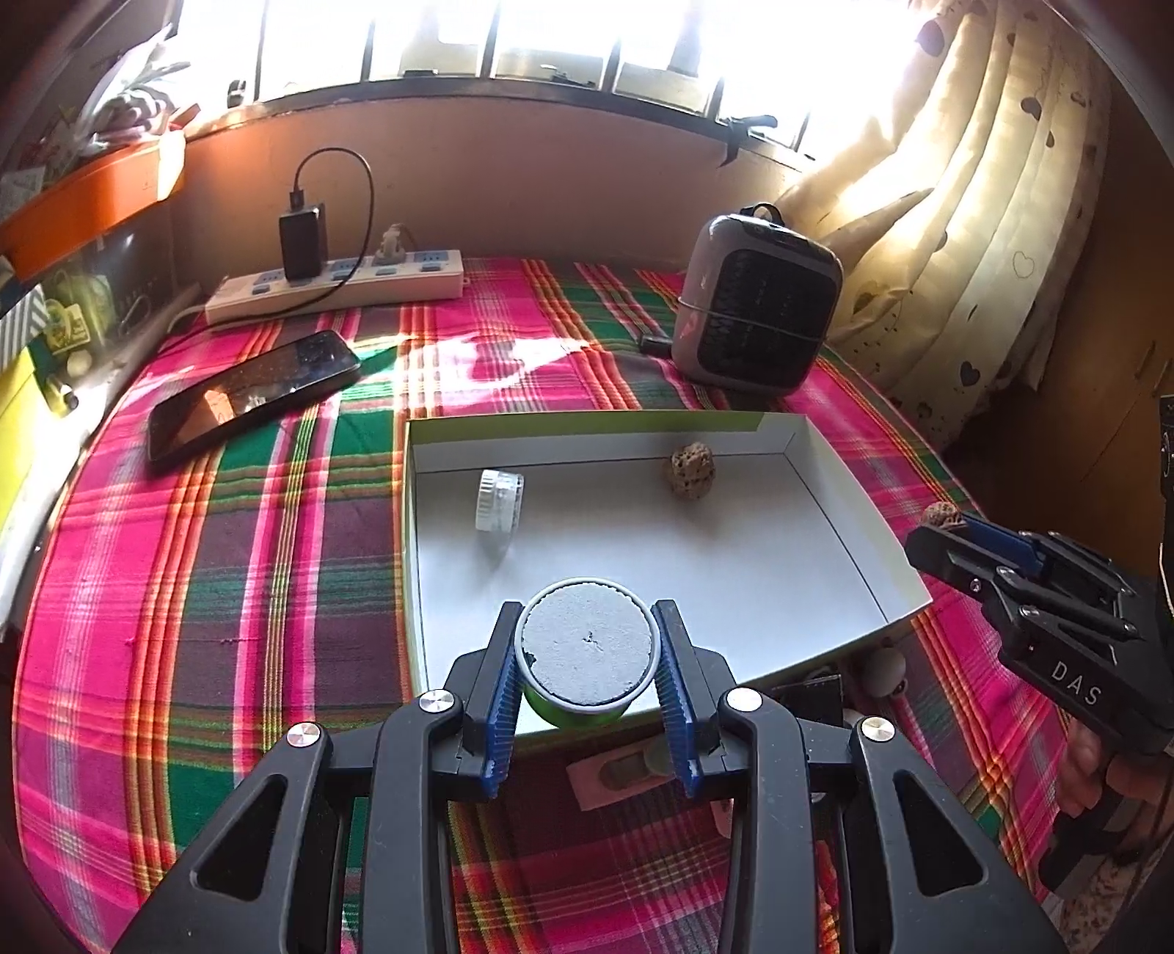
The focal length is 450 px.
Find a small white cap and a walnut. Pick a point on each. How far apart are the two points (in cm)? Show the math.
Small white cap: at (499, 494), depth ≈ 19.0 cm
Walnut: at (690, 472), depth ≈ 22.5 cm
Offset across the image ≈ 9.1 cm
Depth offset = 22.5 − 19.0 = 3.5 cm
Straight-line distance = √(offset across the image² + depth offset²) = √(9.1² + 3.5²) = 9.7 cm
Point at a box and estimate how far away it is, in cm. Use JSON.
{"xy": [784, 568], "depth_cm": 22.3}
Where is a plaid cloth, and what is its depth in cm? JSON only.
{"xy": [213, 604], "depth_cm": 14.9}
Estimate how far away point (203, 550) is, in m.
0.163
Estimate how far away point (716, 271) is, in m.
0.264
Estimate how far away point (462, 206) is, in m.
0.427
